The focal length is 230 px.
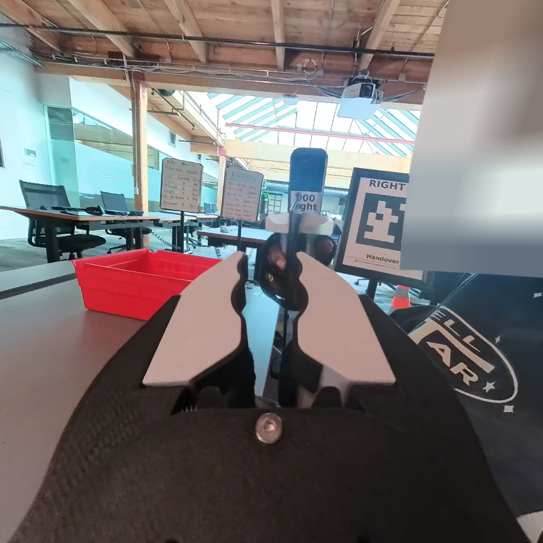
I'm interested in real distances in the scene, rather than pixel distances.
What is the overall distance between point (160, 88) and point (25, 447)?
5.42m

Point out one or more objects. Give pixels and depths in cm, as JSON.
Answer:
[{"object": "red bin", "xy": [135, 282], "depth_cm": 42.3}]

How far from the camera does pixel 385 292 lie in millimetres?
3478

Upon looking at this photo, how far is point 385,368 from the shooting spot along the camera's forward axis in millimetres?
65

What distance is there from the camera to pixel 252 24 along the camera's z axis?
3150mm

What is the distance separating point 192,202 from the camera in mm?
1531

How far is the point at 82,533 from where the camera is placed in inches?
1.46

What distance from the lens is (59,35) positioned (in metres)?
3.75

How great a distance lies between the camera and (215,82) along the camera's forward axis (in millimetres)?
3813

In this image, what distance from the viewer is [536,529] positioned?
122 mm

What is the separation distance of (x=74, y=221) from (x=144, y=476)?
109.84 inches

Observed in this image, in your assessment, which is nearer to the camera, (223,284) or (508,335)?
(223,284)

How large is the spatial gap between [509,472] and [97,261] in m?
0.64

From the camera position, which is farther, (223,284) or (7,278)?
(7,278)

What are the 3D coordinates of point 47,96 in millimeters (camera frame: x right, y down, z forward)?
(-4076, -3189, 4153)

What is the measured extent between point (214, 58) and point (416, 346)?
5.21 m

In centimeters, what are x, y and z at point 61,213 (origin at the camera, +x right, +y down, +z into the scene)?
(-181.7, -50.0, 197.1)

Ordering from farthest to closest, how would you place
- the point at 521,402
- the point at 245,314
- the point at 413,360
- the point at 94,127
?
the point at 94,127 → the point at 245,314 → the point at 521,402 → the point at 413,360
